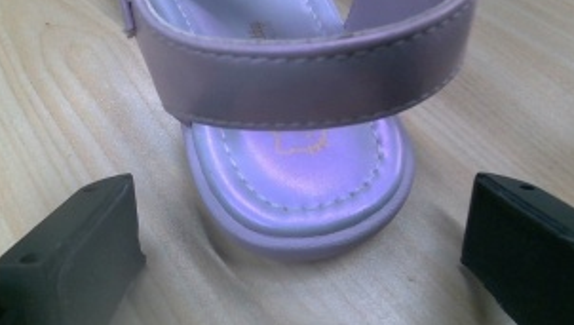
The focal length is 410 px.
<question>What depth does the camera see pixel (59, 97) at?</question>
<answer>12.3cm.</answer>
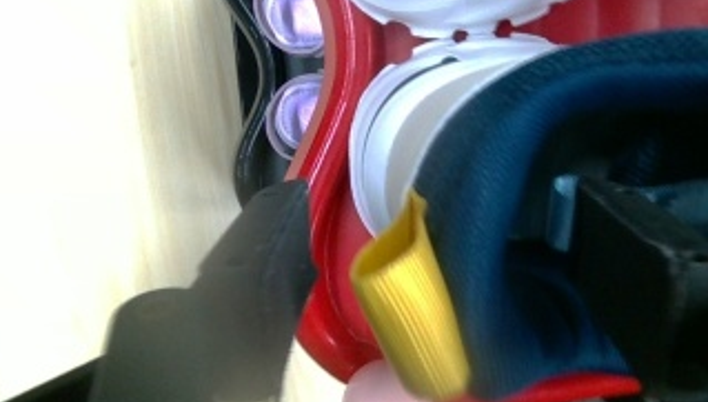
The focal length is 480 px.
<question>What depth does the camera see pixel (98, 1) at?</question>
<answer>41.4cm.</answer>
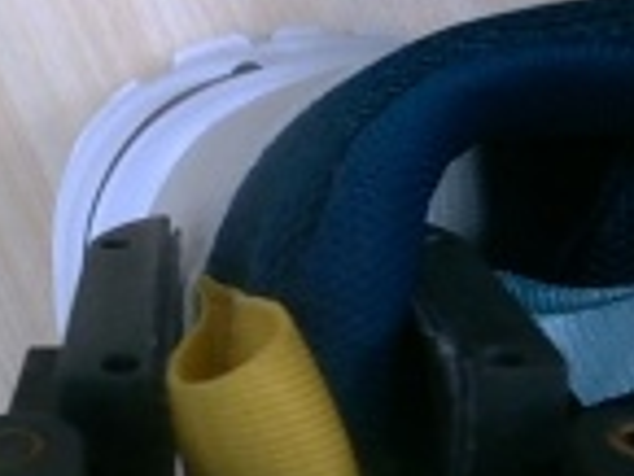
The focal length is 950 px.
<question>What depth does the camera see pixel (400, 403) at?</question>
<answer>8.7cm.</answer>
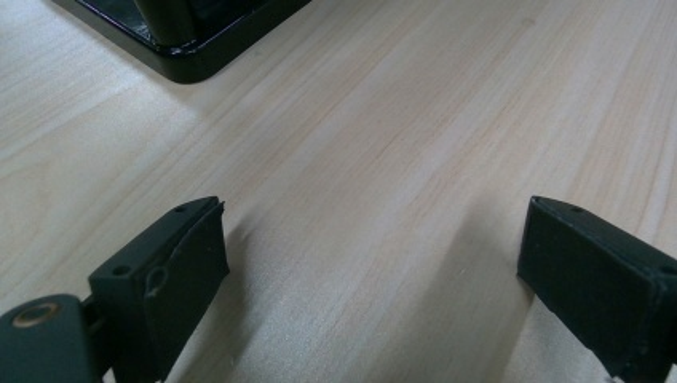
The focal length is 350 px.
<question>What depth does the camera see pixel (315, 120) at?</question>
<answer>12.5cm.</answer>
